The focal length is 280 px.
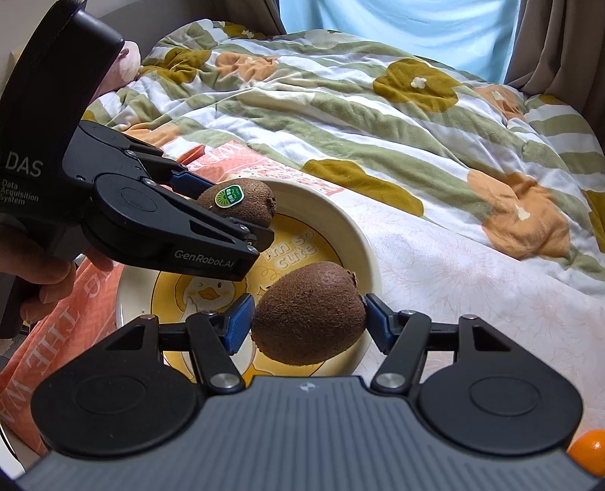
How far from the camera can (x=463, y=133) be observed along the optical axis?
1.869 feet

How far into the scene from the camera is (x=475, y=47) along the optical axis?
88.4 centimetres

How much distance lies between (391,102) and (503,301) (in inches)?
24.98

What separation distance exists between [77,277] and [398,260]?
0.945 feet

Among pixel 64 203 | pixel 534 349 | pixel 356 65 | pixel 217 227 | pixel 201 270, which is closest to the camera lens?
pixel 64 203

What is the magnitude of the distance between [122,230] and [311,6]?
152.5cm

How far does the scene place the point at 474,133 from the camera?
0.557m

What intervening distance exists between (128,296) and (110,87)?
0.907 m

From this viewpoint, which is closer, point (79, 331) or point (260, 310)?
point (260, 310)

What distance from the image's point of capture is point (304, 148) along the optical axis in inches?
24.24

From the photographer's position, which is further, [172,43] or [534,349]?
[172,43]

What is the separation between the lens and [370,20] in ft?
3.376

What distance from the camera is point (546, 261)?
1.331 ft

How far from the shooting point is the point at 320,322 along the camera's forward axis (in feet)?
0.373

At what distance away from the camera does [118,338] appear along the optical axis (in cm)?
6.9

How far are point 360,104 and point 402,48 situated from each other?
753 mm

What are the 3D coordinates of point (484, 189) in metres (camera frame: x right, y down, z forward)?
(0.357, -0.087, 0.478)

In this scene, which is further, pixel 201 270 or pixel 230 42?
pixel 230 42

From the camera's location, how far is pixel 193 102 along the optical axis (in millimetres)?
770

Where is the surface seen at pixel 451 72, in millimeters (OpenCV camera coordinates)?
(547, -603, 832)

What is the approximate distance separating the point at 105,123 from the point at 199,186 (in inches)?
29.89

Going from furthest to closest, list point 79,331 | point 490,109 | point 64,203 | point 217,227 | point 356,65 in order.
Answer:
point 356,65
point 490,109
point 79,331
point 217,227
point 64,203

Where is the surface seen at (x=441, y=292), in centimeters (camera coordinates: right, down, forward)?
(11.1, 4.9, 20.7)
